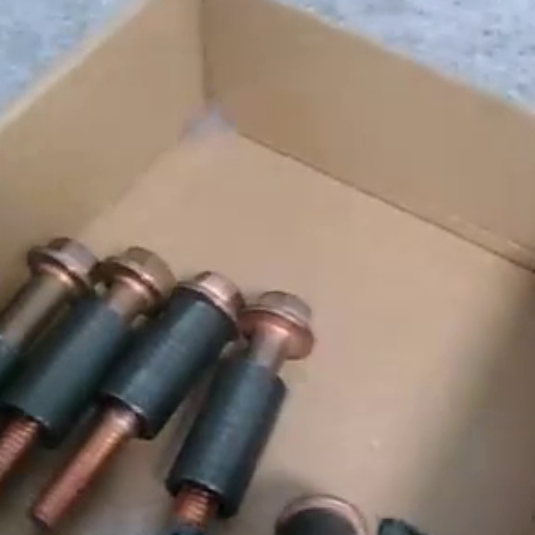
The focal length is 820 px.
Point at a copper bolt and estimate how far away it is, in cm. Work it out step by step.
Location: (118, 424)
Edges: (34, 519), (129, 410)
Apparent size = sqrt((129 - 34)**2 + (519 - 410)**2) = 145 px
Physical size ~ 3.2 cm
Distance from the camera = focal length * physical size / apparent size = 820 * 3.2 / 145 = 18.1 cm
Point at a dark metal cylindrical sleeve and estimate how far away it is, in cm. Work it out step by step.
Location: (224, 446)
Edges: (197, 420), (262, 449)
Apparent size = sqrt((262 - 197)**2 + (449 - 420)**2) = 71 px
Physical size ~ 1.7 cm
Distance from the camera = focal length * physical size / apparent size = 820 * 1.7 / 71 = 19.6 cm
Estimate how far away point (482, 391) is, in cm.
21.9
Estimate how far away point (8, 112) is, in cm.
18.8
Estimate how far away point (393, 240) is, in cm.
24.2
